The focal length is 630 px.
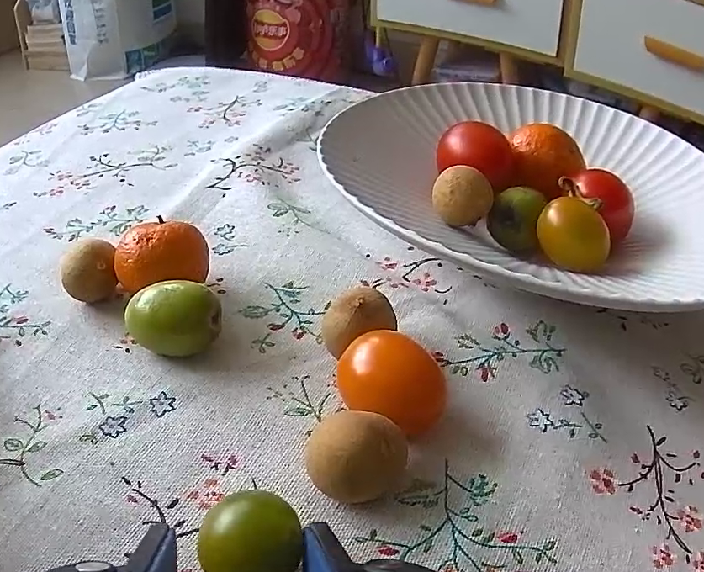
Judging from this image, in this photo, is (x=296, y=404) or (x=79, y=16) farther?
(x=79, y=16)

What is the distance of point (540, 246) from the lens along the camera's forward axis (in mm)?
254

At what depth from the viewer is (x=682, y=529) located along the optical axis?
0.172m

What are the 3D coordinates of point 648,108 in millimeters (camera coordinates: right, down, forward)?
(565, -348, 1060)

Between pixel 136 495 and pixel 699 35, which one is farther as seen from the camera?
pixel 699 35

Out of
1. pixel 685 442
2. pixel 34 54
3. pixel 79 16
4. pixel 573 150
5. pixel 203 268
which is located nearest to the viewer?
pixel 685 442

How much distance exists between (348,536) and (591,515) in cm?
7.6

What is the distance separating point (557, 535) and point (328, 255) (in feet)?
0.489

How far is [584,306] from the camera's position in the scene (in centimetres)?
25.2

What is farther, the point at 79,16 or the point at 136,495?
the point at 79,16

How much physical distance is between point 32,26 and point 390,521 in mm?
1881

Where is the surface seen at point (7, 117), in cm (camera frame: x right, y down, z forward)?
(-83.5, -45.9, 136.8)

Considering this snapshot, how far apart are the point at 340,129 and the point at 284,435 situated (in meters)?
0.158

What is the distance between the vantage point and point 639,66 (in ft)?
3.276

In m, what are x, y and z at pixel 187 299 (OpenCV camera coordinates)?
(-0.056, 0.004, 0.210)

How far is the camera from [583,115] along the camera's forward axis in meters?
0.341

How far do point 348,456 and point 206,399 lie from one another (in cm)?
6.3

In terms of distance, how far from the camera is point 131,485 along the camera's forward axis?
0.565 feet

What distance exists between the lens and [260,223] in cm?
28.8

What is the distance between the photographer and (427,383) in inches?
7.27

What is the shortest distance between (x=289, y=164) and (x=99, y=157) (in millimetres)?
119

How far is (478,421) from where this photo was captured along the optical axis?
199 millimetres

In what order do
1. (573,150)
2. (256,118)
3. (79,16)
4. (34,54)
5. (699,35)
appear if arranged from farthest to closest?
(34,54)
(79,16)
(699,35)
(256,118)
(573,150)
